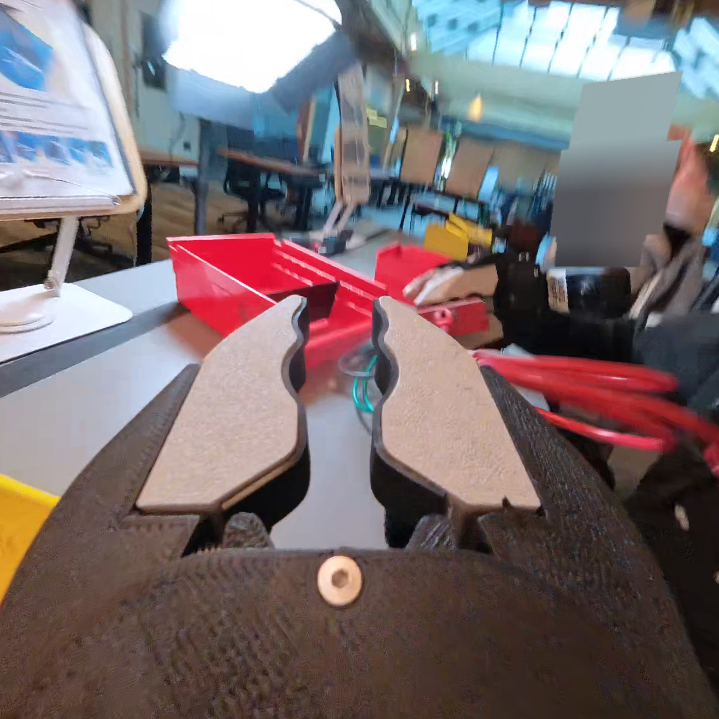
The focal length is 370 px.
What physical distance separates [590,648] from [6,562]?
26.7cm

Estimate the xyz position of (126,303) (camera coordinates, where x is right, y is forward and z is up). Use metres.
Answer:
(-0.365, 0.555, 0.092)

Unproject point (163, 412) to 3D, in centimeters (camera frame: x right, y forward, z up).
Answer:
(-4.3, 7.9, -1.1)

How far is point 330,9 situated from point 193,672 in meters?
0.795

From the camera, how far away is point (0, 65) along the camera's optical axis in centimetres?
33.6

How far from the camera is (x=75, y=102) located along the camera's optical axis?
403 millimetres

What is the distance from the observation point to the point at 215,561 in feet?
0.176

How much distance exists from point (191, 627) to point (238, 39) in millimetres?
825

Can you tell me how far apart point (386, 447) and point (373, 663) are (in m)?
0.034

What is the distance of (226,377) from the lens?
89mm

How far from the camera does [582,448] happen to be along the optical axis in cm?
48.8

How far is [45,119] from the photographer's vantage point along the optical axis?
37.7 cm

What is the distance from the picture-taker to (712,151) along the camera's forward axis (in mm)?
4351

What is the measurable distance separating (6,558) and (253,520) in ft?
0.742

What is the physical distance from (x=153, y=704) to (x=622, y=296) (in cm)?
36.3

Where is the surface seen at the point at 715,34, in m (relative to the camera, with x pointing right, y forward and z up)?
(3.771, 3.830, 3.494)

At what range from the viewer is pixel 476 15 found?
4.525m

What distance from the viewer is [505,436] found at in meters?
0.079
